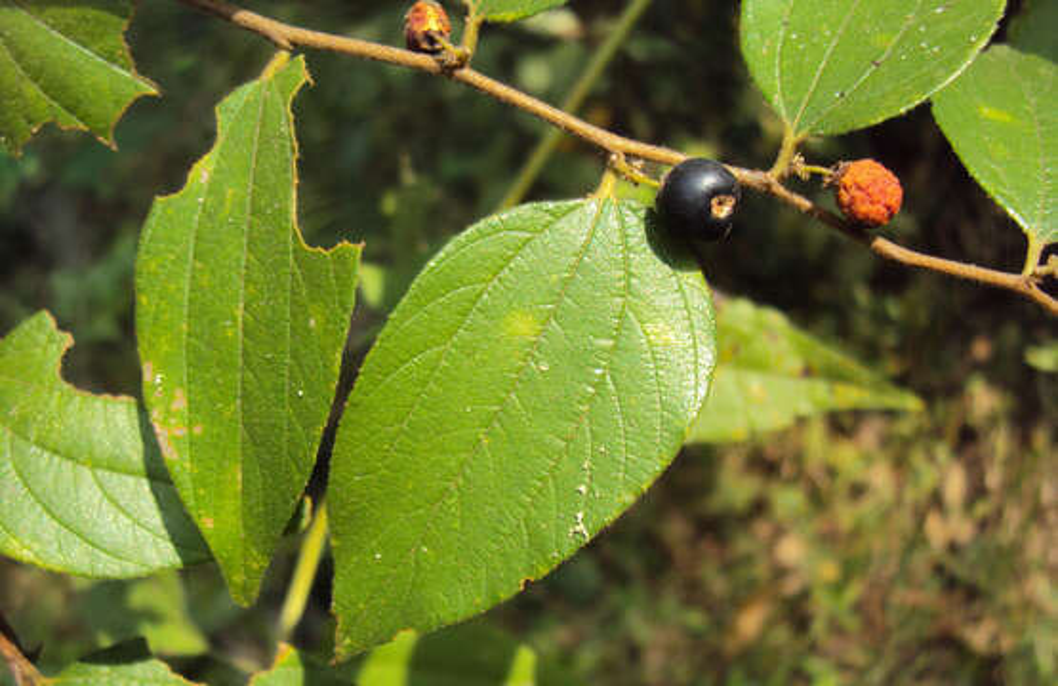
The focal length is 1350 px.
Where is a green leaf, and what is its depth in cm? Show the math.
Pixel: (243, 328)
Endpoints: (235, 599), (246, 84)
Apparent size = √((246 - 235)² + (599 - 84)²) = 515 px
Actual size ≈ 4.8 cm
Distance = focal length · actual size / apparent size = 1350 · 4.8 / 515 = 12.6 cm
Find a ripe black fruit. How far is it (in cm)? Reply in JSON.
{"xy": [698, 199], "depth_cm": 12.2}
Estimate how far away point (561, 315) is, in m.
0.12
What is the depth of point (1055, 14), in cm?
16.0
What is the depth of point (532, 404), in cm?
12.3
